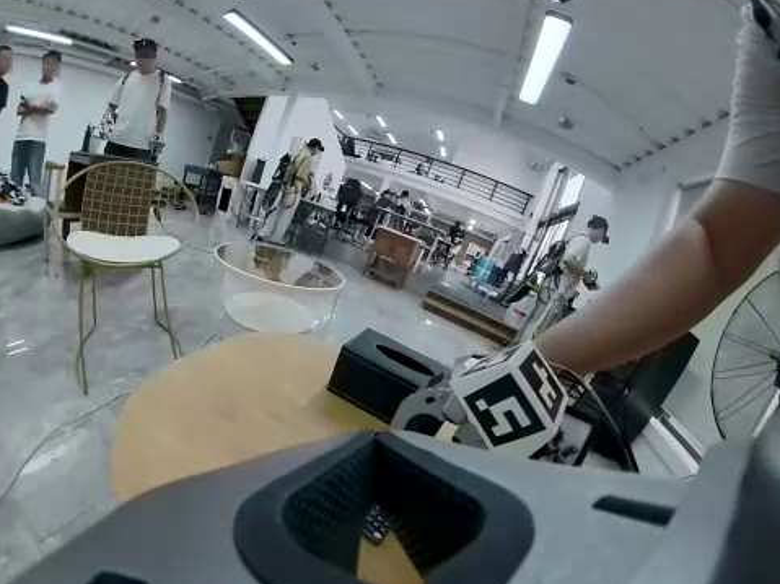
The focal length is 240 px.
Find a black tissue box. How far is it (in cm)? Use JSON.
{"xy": [385, 376], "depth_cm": 37.8}
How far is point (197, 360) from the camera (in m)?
0.37
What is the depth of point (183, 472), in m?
0.20
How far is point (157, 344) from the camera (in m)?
0.90
